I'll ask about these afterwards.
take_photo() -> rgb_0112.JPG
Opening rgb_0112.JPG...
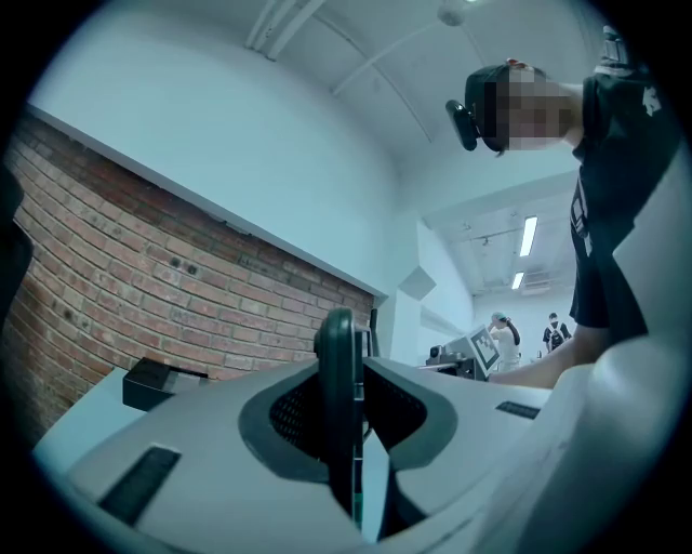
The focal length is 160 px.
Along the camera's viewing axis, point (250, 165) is 54.0 centimeters out.
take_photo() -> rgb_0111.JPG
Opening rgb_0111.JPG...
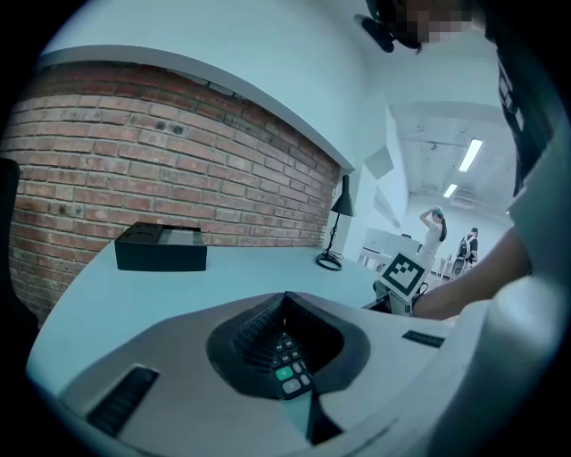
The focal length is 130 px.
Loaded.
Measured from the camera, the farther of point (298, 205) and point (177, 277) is point (298, 205).
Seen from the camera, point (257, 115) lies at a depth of 51.5 centimeters.
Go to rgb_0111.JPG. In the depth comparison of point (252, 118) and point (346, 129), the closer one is point (252, 118).
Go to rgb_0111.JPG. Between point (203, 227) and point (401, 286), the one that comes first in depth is point (401, 286).
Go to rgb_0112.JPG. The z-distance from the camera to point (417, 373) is 7.6 centimeters.
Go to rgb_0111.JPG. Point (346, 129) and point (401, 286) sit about 99.2 centimeters from each other.
